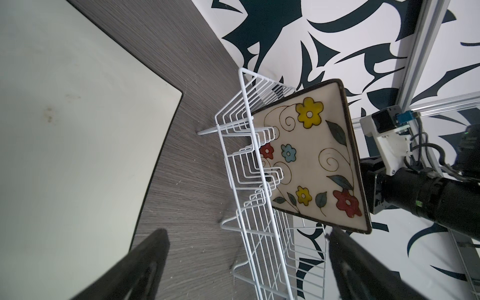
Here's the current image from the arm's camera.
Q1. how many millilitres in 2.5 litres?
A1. 2.5 litres is 2500 millilitres.

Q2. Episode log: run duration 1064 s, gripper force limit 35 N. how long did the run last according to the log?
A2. The run lasted 1064 s.

Q3. What distance along the pointing axis separates the jaws from the white square plate located at x=312, y=155? Answer in centimeters. Format: JSON
A3. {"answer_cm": 18.4}

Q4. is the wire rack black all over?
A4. No, it's white.

Q5. do i go right to grab the white square plate located at x=312, y=155? Format: JSON
A5. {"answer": true}

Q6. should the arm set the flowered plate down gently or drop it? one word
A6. Gently

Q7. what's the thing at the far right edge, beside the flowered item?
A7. It looks like part of a black robot arm with a gripper and some cables.

